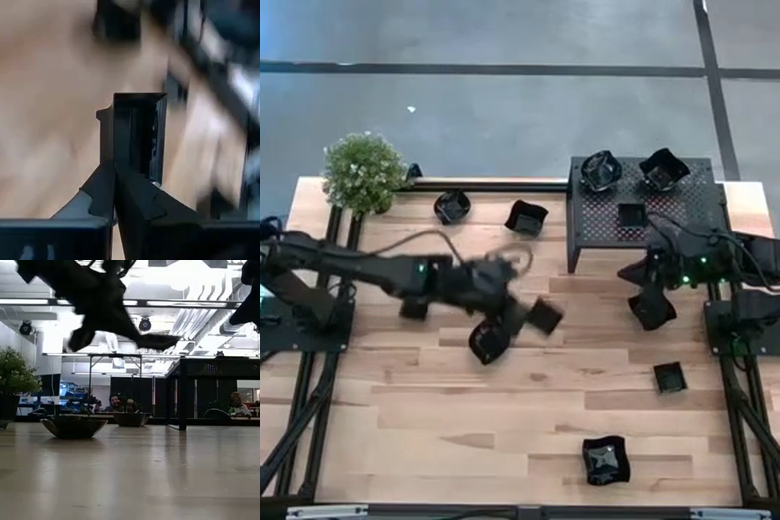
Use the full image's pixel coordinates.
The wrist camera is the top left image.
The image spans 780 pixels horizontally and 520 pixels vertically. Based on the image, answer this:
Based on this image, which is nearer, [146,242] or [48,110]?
[146,242]

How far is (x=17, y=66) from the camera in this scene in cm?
24.7

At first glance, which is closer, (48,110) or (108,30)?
(48,110)

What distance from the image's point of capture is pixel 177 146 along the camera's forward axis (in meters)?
0.40

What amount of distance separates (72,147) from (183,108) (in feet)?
0.82

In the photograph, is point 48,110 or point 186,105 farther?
point 186,105

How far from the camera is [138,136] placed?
138 millimetres

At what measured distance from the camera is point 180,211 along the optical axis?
0.210 ft

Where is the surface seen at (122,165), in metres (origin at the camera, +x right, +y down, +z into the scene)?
(-0.003, 0.015, 0.098)

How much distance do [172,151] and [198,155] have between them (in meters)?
0.07

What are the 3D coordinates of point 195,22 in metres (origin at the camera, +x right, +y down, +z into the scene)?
(0.132, -0.223, 0.508)

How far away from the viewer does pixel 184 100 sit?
456mm

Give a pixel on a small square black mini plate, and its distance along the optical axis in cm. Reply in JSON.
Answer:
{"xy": [140, 137], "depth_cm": 13.9}

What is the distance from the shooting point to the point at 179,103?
0.44 meters

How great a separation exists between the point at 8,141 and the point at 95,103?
12.6 cm

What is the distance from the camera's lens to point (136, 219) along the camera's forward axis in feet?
0.23

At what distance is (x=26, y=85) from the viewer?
0.25 m

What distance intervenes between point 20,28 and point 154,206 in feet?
0.92
